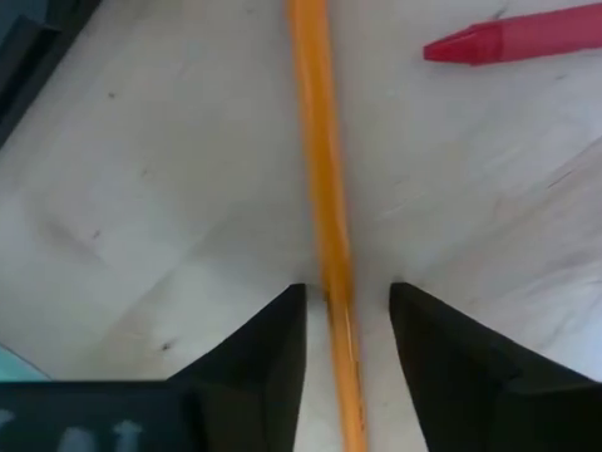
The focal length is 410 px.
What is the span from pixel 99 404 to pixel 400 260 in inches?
2.91

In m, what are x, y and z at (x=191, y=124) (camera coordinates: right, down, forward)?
(-0.023, -0.022, 0.087)

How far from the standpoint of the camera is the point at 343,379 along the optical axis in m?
0.109

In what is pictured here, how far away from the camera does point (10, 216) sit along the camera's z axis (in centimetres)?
10.0

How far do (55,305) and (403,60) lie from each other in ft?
0.345

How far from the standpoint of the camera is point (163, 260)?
0.101 metres

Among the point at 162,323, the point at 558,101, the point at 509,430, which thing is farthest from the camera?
the point at 162,323

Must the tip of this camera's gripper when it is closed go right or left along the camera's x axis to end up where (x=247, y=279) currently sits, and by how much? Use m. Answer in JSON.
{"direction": "left", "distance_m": 0.026}

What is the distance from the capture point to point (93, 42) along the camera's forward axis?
0.082 m

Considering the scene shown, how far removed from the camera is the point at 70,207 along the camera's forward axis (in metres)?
0.097

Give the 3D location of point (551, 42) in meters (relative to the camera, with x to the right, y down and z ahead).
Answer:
(0.046, -0.034, 0.073)

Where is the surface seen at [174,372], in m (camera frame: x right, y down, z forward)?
(-0.036, 0.041, 0.115)

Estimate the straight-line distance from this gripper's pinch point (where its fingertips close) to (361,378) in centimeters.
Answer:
2.2

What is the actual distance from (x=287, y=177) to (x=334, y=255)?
21 mm

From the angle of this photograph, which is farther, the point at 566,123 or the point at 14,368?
the point at 14,368

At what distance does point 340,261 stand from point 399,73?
0.043 m

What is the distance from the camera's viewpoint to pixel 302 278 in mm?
100

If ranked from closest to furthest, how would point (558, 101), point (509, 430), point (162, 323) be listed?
point (509, 430)
point (558, 101)
point (162, 323)

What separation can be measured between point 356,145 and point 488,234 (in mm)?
37

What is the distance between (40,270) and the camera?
105 mm

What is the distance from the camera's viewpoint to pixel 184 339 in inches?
4.33

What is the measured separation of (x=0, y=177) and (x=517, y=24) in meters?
0.115

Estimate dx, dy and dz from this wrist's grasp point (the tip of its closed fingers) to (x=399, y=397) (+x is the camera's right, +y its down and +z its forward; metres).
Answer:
(0.015, 0.028, 0.004)

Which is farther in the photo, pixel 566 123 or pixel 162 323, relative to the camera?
pixel 162 323

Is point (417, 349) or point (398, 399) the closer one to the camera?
point (417, 349)

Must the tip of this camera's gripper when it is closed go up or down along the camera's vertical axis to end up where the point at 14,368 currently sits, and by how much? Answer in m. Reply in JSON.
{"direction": "down", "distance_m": 0.020}

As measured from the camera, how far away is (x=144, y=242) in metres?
0.099
